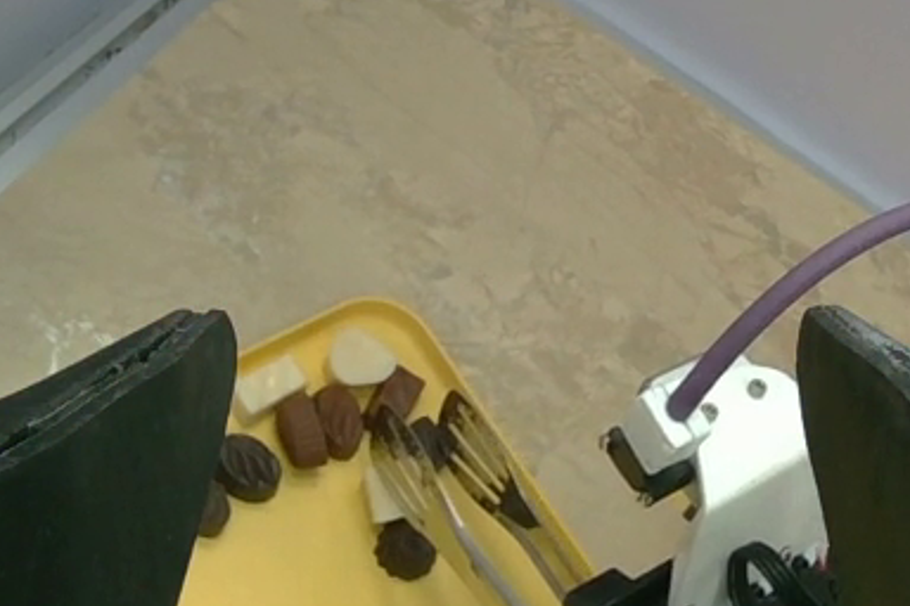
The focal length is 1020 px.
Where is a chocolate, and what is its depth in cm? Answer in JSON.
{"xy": [313, 420], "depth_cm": 47.9}
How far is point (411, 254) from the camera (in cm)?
58.5
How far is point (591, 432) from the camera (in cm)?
57.0
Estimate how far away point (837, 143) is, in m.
0.810
